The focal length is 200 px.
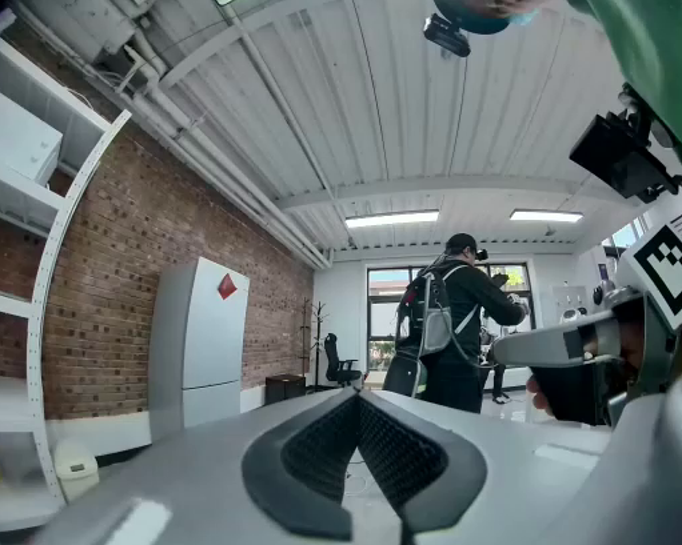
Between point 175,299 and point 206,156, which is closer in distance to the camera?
point 175,299

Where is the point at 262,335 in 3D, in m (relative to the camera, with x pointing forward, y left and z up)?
(2.564, 1.077, -0.837)

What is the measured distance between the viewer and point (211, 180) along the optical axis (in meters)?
1.749

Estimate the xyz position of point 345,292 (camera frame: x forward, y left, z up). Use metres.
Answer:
(4.156, -0.081, -0.414)

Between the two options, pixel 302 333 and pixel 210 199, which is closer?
pixel 210 199

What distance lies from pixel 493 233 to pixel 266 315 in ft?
13.570

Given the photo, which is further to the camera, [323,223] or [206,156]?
[323,223]

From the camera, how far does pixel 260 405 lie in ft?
7.336

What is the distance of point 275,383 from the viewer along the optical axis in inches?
89.60

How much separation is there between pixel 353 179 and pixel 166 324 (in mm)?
2373

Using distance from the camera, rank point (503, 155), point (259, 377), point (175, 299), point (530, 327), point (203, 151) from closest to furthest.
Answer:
point (175, 299)
point (203, 151)
point (503, 155)
point (259, 377)
point (530, 327)

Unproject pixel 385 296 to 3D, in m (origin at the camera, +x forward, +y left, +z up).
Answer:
(4.093, -0.914, -0.494)

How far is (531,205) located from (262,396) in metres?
4.788

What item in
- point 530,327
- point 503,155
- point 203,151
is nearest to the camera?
point 203,151

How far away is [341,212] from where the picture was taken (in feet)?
9.652

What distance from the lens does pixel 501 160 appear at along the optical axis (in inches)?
69.49

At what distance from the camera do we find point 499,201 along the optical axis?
7.851 feet

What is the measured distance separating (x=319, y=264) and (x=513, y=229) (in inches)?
148.06

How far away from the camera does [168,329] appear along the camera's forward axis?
109.3cm

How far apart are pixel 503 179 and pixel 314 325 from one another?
395.2cm

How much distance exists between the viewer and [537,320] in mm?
2787

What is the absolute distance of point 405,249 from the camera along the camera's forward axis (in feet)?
12.912

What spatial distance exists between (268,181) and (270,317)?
6.087 ft
